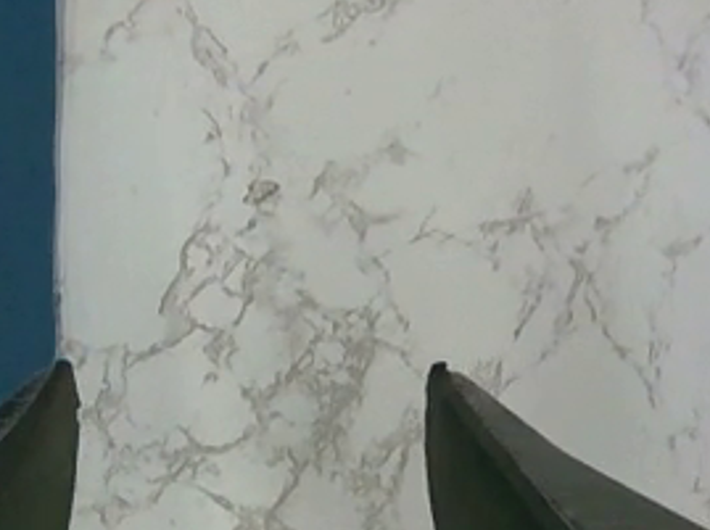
> Depth estimate for the surface at <1, 32>, please. (in centimetres) Leave out the unit.
32.9
> What depth does the camera see the surface at <632, 265> at in centimetres? Leave out the unit.
37.1
> what is distance between the surface at <3, 175> and the surface at <254, 67>
(in centimetres) Leave out the unit.
9.4
> How long would a straight line from the surface at <365, 83> to the surface at <1, 32> be in centimetres? Leave out the unit.
12.5
> depth of the surface at <650, 112>
(in centimetres) Leave out the unit.
38.8
> Give me the direct distance from the surface at <650, 112> to the surface at <632, 265>. (in centimetres) Leave out the unit.
6.0
> Estimate depth: the surface at <3, 175>. (in centimetres) Leave out the unit.
32.0
> how far away is the surface at <690, 286> from the camera in this shot
(in centimetres) Leave out the unit.
37.5
